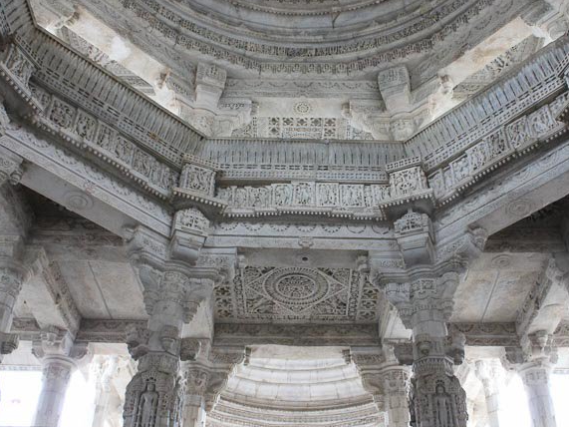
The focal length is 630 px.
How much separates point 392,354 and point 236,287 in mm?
3677

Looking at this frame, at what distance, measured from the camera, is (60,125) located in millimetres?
9261

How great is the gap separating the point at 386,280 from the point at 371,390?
4919 millimetres

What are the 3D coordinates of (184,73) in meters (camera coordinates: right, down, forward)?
(-2.34, -3.30, 14.90)

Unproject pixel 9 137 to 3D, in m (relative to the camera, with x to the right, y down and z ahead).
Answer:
(-3.73, -1.04, 8.68)

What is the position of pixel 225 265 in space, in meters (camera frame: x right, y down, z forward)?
(-0.91, 0.81, 9.76)

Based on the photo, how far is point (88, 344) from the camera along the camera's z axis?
551 inches

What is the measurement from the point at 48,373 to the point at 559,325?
36.1 ft

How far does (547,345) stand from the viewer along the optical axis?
13.2 m

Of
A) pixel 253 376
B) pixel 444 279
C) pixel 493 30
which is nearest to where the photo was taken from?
pixel 444 279

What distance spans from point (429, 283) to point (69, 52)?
6518mm

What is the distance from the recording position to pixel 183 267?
9605 millimetres

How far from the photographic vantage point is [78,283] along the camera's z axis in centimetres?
1312

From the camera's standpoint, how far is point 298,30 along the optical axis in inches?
645

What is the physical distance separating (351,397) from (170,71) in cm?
1088

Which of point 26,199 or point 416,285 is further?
point 26,199

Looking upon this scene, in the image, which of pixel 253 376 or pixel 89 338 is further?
pixel 253 376

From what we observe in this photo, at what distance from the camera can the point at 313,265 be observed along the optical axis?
34.4 ft

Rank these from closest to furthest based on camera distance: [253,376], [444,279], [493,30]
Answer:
[444,279]
[493,30]
[253,376]

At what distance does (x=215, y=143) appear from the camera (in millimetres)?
10970

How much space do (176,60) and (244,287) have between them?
5.74 m

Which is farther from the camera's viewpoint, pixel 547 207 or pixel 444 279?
pixel 547 207

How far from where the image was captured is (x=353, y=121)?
584 inches
